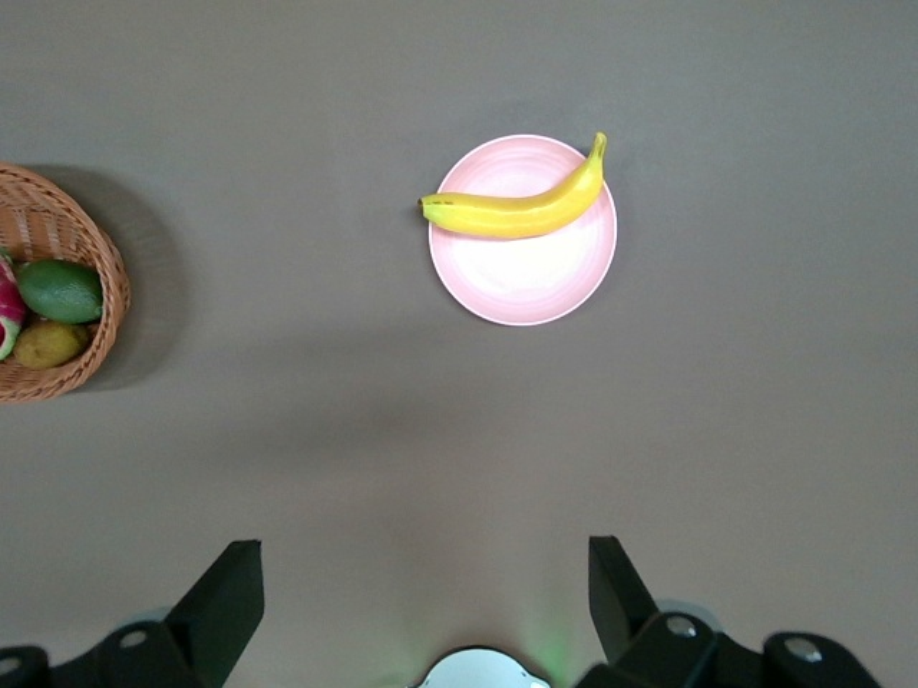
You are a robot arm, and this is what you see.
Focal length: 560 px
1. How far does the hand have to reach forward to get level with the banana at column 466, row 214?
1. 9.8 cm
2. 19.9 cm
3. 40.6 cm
3
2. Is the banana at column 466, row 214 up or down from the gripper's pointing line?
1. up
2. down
1
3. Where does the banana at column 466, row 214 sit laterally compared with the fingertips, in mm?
right by 19 mm
